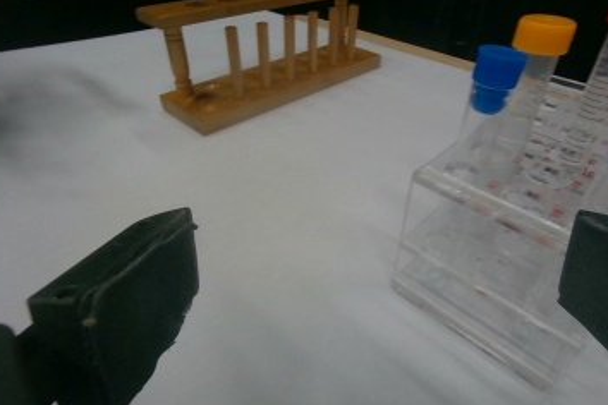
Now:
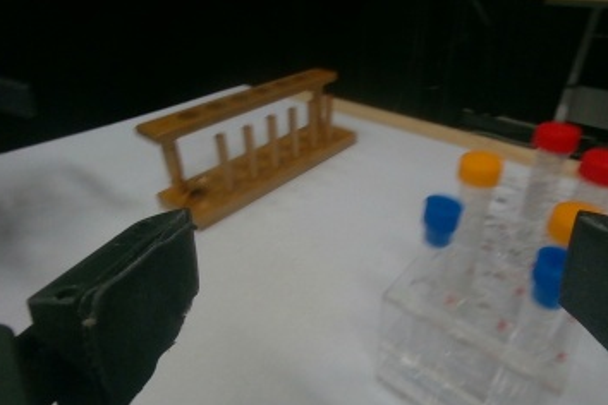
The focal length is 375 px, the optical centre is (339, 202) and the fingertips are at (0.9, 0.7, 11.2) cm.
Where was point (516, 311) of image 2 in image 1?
[573, 202]
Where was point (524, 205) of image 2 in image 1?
[583, 103]
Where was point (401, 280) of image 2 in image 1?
[435, 162]
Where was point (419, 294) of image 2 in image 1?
[457, 177]
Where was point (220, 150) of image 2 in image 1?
[231, 52]
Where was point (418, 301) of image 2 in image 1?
[455, 183]
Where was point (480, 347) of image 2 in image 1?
[529, 231]
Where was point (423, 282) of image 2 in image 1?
[462, 168]
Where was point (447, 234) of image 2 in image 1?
[503, 93]
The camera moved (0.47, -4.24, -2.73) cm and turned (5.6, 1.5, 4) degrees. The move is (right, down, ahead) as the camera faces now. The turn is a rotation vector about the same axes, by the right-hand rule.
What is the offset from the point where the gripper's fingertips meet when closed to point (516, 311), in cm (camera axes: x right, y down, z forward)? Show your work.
Same point in image 1: (573, 202)
Lens distortion: small
With the camera's turn undone = (573, 202) rotated by (-5.6, -1.5, -4) degrees = (561, 223)
Disparity in y = 223 − 311 = -88 px
Pixels from centre = 223 − 202 = 21 px
Depth = (focal length × move down − pixels from centre × move ahead) ÷ disparity = (375 × (-4.24) − 21 × (-2.73)) ÷ (-88) = (-1590 − (-57.33)) ÷ (-88) = -1532.67 ÷ (-88) = 17.4 cm
Right of the camera = (x − centre x) × depth ÷ focal length = (516 − 339) × 17.4 ÷ 375 = 8.2 cm
Down from the camera = (y − centre y) × depth ÷ focal length = (311 − 202) × 17.4 ÷ 375 = 5.1 cm
Offset = (right, down, depth) − fingertips = (8.2, 5.1, 17.4) − (0.9, 0.7, 11.2) = (7.3, 4.4, 6.2) cm
Is that point where the fingertips would close? no
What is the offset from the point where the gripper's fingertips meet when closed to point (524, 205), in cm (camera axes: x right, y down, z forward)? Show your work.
Same point in image 1: (583, 103)
Lens distortion: small
With the camera's turn undone = (583, 103) rotated by (-5.6, -1.5, -4) degrees = (558, 127)
Disparity in y = 127 − 205 = -78 px
Pixels from centre = 127 − 202 = -75 px
Depth = (focal length × move down − pixels from centre × move ahead) ÷ disparity = (375 × (-4.24) − (-75) × (-2.73)) ÷ (-78) = (-1590 − 204.75) ÷ (-78) = -1794.75 ÷ (-78) = 23.0 cm
Right of the camera = (x − centre x) × depth ÷ focal length = (524 − 339) × 23.0 ÷ 375 = 11.3 cm
Down from the camera = (y − centre y) × depth ÷ focal length = (205 − 202) × 23.0 ÷ 375 = 0.2 cm
Offset = (right, down, depth) − fingertips = (11.3, 0.2, 23.0) − (0.9, 0.7, 11.2) = (10.4, -0.5, 11.8) cm
Is that point where the fingertips would close? no
